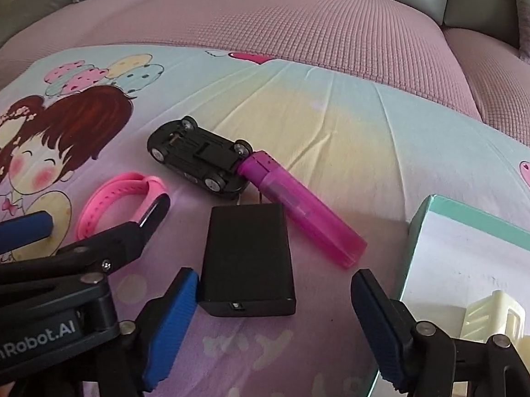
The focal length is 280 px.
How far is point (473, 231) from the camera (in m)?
0.13
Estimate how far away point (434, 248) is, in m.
0.14
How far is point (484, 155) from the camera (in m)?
0.20
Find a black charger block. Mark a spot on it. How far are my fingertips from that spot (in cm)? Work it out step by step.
Where the fingertips would meet: pixel (274, 275), depth: about 12.9 cm
Black charger block: pixel (248, 268), depth: about 11.9 cm
Forward = object depth - fingertip depth = 11.9 - 12.9 = -1.0 cm
Right of the fingertips: about -1.1 cm
Down from the fingertips: about -0.6 cm
Distance = sqrt(forward^2 + right^2 + down^2) = sqrt((-1.0)^2 + (-1.1)^2 + (-0.6)^2) = 1.6 cm
